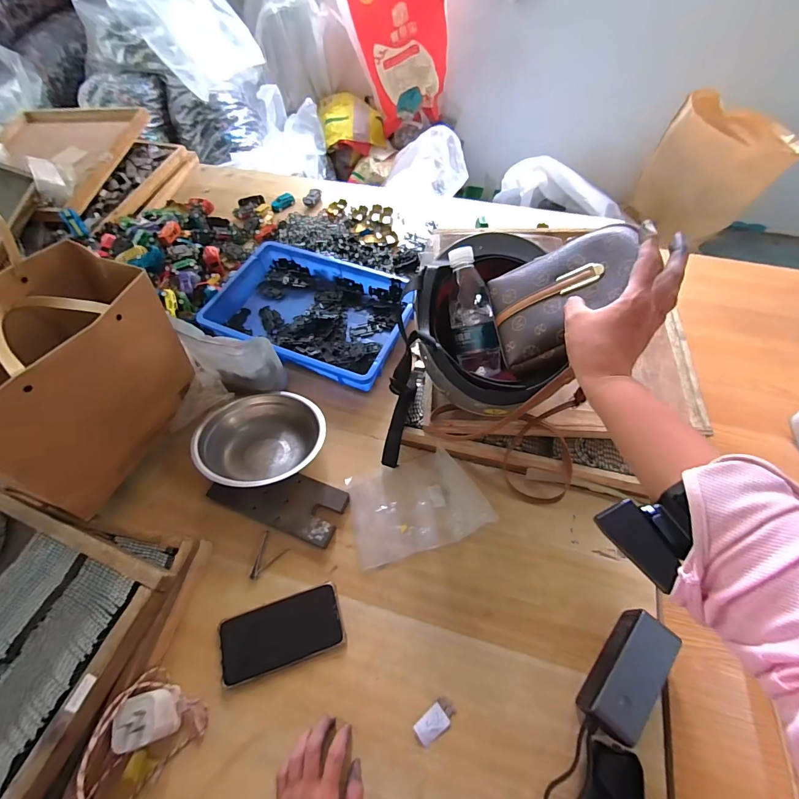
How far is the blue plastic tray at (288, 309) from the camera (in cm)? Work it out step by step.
Edge pixels: (231, 276), (396, 342)
Actual span ≈ 35.6 cm
Apparent span = √((396 − 231)² + (342 − 276)²) = 178 px
Focal length ≈ 380 px
Depth = focal length × actual span / apparent span = 380 × 35.6 / 178 = 76.0 cm
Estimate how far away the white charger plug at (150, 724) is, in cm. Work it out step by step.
Edge pixels: (110, 734), (180, 706)
Actual span ≈ 8.6 cm
Apparent span = √((180 − 110)² + (734 − 706)²) = 75 px
Depth = focal length × actual span / apparent span = 380 × 8.6 / 75 = 43.6 cm
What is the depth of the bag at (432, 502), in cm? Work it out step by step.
Edge pixels: (355, 542), (487, 498)
Actual span ≈ 20.6 cm
Apparent span = √((487 − 355)² + (542 − 498)²) = 139 px
Depth = focal length × actual span / apparent span = 380 × 20.6 / 139 = 56.3 cm
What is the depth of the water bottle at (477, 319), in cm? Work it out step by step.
Edge pixels: (457, 247), (483, 377)
Actual span ≈ 18.1 cm
Apparent span = √((483 − 457)² + (377 − 247)²) = 133 px
Depth = focal length × actual span / apparent span = 380 × 18.1 / 133 = 51.7 cm
